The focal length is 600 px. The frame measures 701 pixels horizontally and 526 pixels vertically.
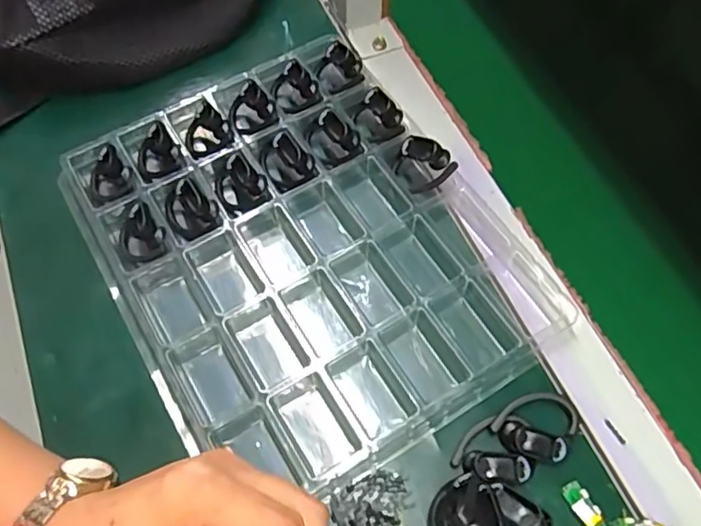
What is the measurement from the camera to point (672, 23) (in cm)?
71.0

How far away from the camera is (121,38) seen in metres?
0.48

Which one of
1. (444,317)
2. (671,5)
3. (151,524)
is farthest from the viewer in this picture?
(671,5)

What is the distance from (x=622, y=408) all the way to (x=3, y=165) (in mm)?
463

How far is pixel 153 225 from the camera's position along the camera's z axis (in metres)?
0.39

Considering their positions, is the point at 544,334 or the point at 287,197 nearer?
the point at 544,334

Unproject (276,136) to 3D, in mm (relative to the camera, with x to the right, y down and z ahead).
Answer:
(-52, -90, 426)

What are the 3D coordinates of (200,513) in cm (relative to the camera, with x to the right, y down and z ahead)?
(-5.5, 9.2, 22.1)

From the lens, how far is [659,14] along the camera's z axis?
2.309ft

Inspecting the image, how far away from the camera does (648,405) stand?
36.5 cm

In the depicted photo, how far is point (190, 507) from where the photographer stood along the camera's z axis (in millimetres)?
222

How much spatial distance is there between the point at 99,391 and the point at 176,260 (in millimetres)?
95

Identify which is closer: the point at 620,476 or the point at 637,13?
the point at 620,476

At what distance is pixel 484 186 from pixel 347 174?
0.326 ft

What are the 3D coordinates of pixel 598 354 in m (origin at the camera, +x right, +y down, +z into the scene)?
(0.154, 0.057, 0.373)

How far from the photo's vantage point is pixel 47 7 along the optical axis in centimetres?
45.7

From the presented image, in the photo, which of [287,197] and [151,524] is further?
[287,197]

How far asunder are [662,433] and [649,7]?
0.55 m

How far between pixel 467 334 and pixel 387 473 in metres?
0.10

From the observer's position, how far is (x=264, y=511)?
0.712 ft

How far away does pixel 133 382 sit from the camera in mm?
377

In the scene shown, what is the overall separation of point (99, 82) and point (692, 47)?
2.194 feet

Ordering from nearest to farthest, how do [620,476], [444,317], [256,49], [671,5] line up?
1. [620,476]
2. [444,317]
3. [256,49]
4. [671,5]
